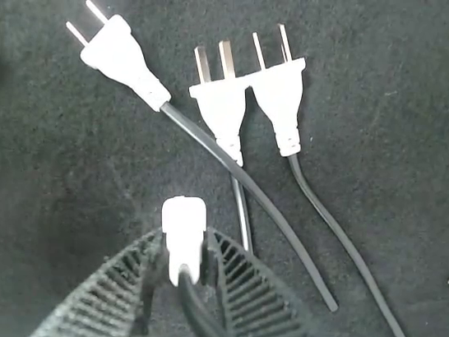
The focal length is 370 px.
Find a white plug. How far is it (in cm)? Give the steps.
Location: (182, 231)
Edges: (165, 240), (203, 240)
Apparent size = 203 - 165 = 38 px
Actual size ≈ 1.3 cm
Distance from the camera = focal length * actual size / apparent size = 370 * 1.3 / 38 = 12.7 cm
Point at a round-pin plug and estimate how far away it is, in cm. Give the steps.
Location: (120, 56)
Edges: (104, 74), (137, 41)
Apparent size = sqrt((137 - 104)^2 + (74 - 41)^2) = 47 px
Actual size ≈ 2.0 cm
Distance from the camera = focal length * actual size / apparent size = 370 * 2.0 / 47 = 15.7 cm
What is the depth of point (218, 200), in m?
0.18
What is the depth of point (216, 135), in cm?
16.8
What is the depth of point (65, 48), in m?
0.17
